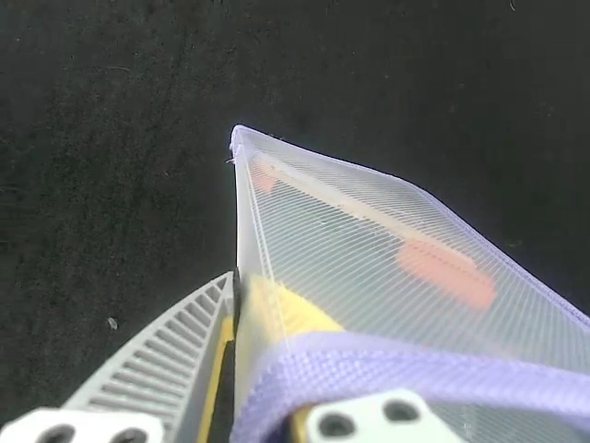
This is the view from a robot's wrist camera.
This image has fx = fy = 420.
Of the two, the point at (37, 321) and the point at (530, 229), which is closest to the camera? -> The point at (37, 321)
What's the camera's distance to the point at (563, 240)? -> Roughly 0.302 metres
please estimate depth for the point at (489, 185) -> Roughly 0.293 metres
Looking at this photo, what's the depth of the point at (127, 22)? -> Roughly 0.256 metres
